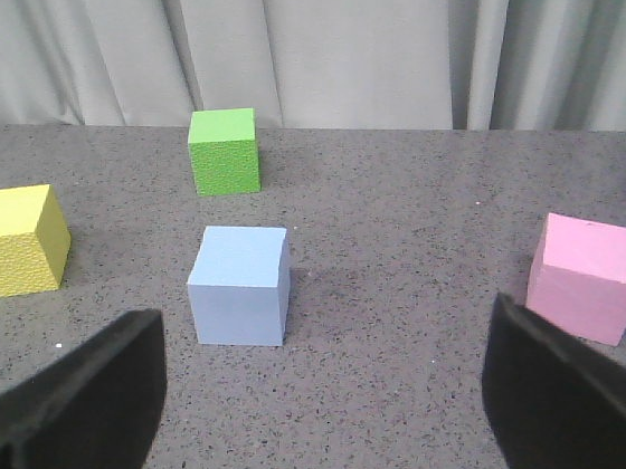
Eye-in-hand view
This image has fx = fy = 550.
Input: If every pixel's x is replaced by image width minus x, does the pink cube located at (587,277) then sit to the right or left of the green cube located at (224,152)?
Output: Left.
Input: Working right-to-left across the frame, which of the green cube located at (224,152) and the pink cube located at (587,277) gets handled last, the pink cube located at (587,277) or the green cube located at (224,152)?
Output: The green cube.
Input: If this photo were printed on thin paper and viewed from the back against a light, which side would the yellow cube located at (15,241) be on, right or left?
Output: Right.
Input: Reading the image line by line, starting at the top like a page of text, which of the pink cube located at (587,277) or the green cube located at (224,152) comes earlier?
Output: The green cube.
